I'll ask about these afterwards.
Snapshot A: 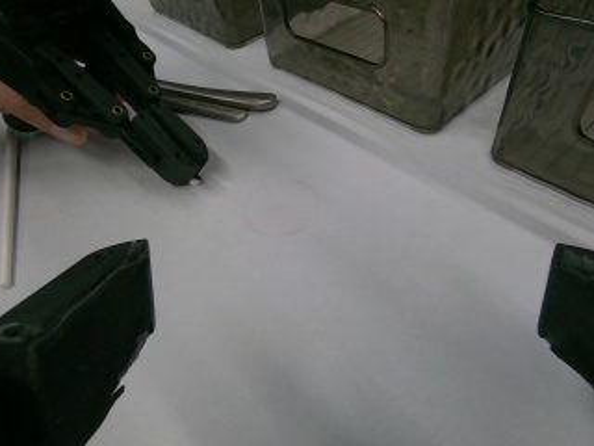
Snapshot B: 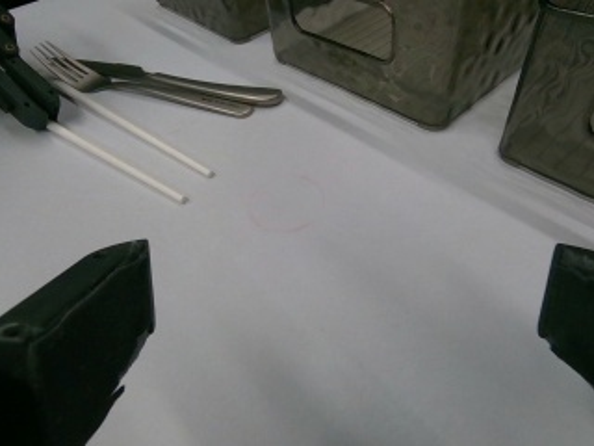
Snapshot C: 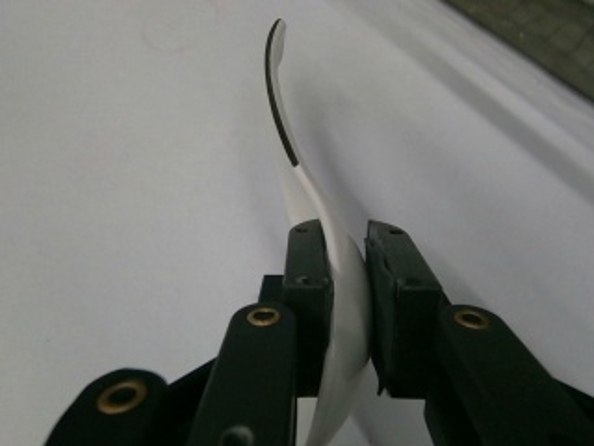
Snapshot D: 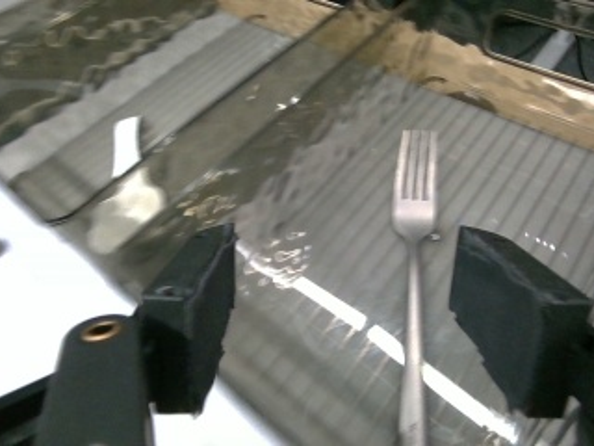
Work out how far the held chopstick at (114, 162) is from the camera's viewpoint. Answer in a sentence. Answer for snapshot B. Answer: The camera is separated from the held chopstick at (114, 162) by 24.8 cm.
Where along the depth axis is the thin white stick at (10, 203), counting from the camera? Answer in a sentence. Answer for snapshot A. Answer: In camera coordinates, the thin white stick at (10, 203) has a depth of 24.1 cm.
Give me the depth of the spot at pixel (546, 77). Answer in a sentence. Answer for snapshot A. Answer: The depth of the spot at pixel (546, 77) is 16.6 cm.
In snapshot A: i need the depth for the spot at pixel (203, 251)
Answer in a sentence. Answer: Measured from the camera, the spot at pixel (203, 251) is 19.6 cm away.
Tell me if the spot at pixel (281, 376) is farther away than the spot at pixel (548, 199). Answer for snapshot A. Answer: No.
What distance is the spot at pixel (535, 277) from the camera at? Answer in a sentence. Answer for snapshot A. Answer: The camera sees the spot at pixel (535, 277) at a depth of 15.9 cm.
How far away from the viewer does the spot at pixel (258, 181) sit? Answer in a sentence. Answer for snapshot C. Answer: The estimated depth of the spot at pixel (258, 181) from the camera is 15.5 cm.
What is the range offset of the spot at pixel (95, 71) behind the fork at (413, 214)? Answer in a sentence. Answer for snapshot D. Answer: Measured from the camera, the spot at pixel (95, 71) sits behind the fork at (413, 214) by 9.4 cm.
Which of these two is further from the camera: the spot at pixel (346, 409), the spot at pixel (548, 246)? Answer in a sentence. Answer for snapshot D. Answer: For the spot at pixel (346, 409) versus the spot at pixel (548, 246), the deeper object is the spot at pixel (548, 246).
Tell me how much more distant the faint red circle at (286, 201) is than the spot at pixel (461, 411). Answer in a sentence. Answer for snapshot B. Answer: Depth-wise, the faint red circle at (286, 201) exceeds the spot at pixel (461, 411) by 7.5 cm.
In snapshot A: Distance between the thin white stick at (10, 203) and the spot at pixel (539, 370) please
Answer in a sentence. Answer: The segment joining the thin white stick at (10, 203) and the spot at pixel (539, 370) has a length of 28.1 cm.
